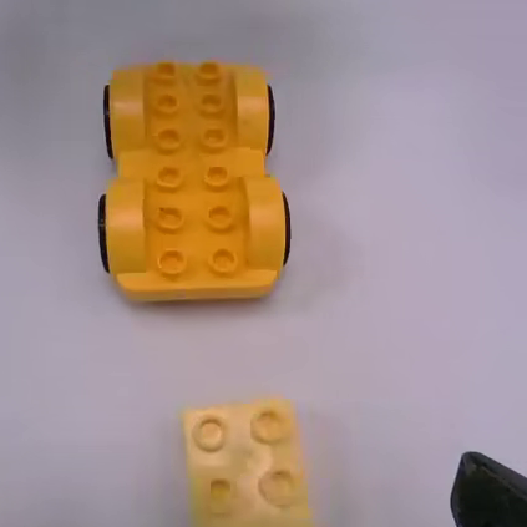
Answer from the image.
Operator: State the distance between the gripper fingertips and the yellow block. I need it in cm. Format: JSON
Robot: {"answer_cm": 4.0}
